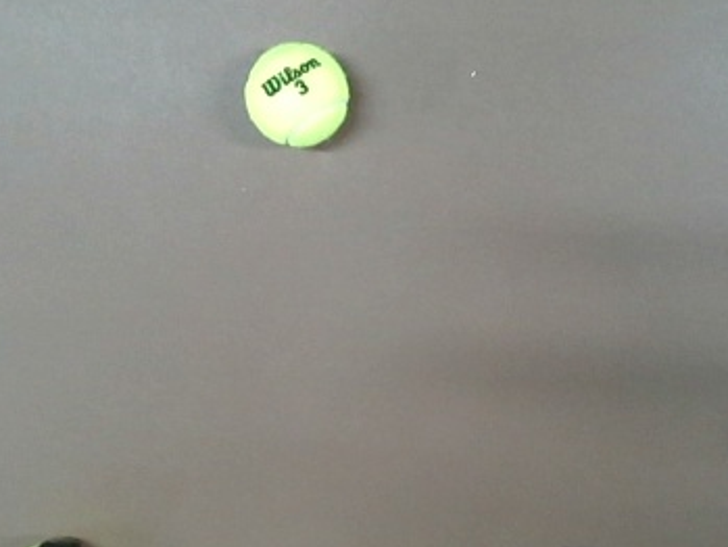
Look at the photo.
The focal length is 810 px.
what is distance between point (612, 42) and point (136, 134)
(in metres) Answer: 0.345 m.
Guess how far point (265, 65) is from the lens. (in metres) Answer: 0.526 m.
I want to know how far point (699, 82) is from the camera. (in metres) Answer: 0.570 m.
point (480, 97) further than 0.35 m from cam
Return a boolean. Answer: True
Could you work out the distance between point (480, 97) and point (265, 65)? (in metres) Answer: 0.155 m.
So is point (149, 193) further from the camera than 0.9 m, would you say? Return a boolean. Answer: False
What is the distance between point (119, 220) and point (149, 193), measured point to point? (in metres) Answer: 0.030 m.
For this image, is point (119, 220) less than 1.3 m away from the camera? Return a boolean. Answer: True
